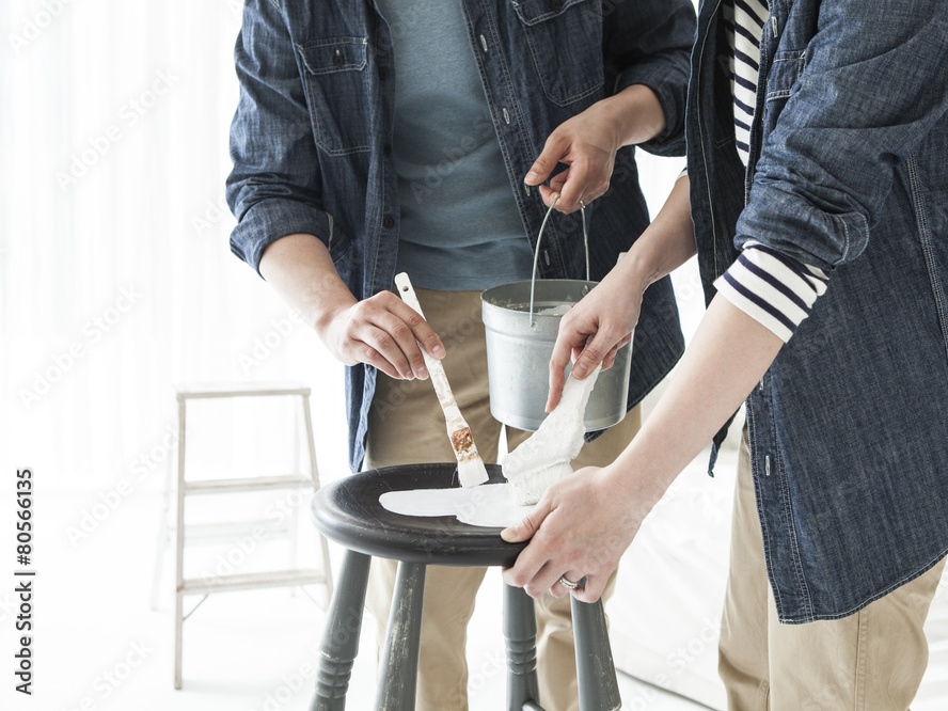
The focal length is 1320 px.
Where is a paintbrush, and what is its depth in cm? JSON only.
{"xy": [447, 403], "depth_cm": 164.2}
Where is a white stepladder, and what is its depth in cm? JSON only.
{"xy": [238, 487], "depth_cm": 314.5}
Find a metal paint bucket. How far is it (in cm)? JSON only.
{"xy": [533, 352], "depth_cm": 165.9}
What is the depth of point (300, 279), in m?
1.78
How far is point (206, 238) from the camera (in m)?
4.00
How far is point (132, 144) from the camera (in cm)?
390.8
